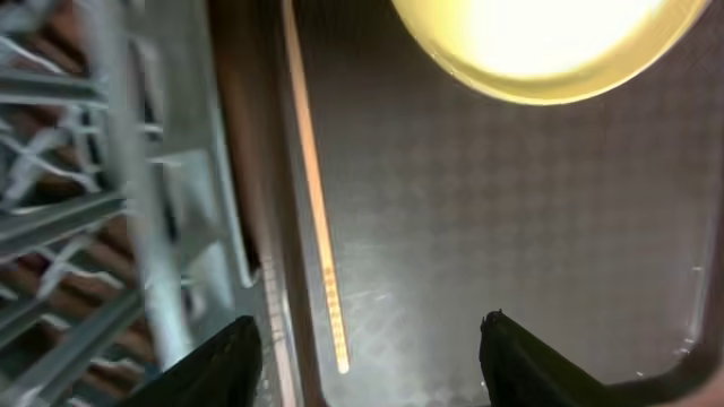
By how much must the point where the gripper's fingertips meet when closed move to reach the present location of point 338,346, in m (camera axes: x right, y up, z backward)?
(-0.016, -0.057, -0.137)

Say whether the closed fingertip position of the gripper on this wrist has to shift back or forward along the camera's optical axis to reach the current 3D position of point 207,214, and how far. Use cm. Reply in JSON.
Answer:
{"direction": "forward", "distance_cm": 5.3}

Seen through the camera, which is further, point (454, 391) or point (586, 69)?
point (454, 391)

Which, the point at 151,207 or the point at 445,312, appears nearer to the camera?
the point at 151,207

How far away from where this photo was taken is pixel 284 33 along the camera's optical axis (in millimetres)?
184

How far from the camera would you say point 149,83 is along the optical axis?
115 millimetres

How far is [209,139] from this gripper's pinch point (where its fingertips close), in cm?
10.5

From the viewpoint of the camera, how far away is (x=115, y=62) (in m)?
0.10

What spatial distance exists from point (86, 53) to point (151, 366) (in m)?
0.17

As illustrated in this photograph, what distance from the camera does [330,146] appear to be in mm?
201

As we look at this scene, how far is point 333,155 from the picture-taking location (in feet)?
0.66

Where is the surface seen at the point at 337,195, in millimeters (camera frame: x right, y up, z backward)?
(-15, 5, -208)

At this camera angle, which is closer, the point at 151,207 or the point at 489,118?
the point at 151,207

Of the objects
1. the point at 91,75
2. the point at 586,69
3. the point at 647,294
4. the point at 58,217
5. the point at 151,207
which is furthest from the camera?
the point at 647,294

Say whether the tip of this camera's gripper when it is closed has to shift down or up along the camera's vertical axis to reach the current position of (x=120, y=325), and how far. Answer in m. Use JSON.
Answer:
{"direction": "down", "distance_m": 0.023}

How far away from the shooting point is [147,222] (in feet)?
0.35

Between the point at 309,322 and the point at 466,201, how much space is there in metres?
0.12

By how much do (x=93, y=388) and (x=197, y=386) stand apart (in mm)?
221

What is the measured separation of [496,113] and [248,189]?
0.472 feet

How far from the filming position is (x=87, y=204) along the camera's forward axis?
15.8 centimetres

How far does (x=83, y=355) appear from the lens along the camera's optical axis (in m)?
0.14

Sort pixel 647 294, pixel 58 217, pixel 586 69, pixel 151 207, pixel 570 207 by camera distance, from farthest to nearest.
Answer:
pixel 647 294 > pixel 570 207 > pixel 586 69 > pixel 58 217 > pixel 151 207

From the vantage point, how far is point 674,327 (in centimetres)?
25.8

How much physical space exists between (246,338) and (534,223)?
0.20 m

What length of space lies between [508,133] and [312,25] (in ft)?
0.40

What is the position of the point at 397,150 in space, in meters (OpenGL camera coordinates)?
(0.018, 0.030, -0.206)

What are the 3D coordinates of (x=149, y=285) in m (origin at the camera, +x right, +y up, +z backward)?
(-0.065, -0.025, -0.111)
